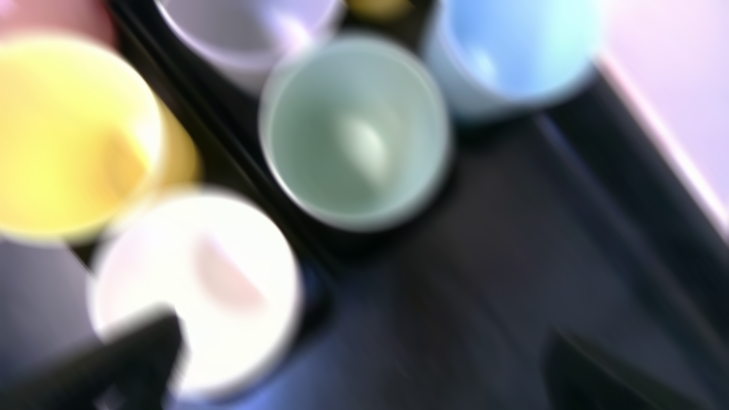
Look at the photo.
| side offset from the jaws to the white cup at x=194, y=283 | Left: 0.072 meters. |
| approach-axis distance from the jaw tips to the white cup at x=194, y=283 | 0.051 meters. |
